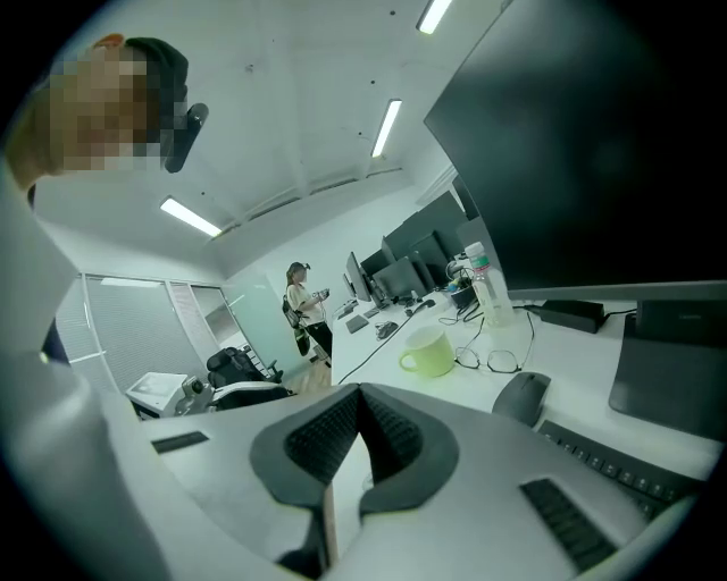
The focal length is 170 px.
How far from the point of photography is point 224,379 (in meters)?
1.495

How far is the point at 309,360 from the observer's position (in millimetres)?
3244

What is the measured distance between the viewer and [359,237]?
361.0 cm

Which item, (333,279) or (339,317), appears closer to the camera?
(339,317)

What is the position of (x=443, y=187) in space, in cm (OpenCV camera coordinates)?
(175.8, -240.4, 323.5)

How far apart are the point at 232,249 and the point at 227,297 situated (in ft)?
3.550

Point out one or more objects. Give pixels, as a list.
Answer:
- person (304, 306)

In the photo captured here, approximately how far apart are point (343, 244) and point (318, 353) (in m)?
2.309

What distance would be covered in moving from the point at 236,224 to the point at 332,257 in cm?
236.2

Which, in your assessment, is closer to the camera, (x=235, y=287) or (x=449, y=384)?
(x=449, y=384)

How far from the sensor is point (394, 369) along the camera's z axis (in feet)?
1.446

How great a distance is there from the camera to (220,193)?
2.204 meters

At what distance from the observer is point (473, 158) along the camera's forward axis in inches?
6.73

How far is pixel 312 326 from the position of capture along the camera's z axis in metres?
2.042

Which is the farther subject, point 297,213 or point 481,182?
point 297,213

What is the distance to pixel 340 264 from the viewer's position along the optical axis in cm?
350.2

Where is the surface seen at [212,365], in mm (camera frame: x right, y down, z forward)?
(-1680, 778, 1461)

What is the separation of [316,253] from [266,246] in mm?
1107
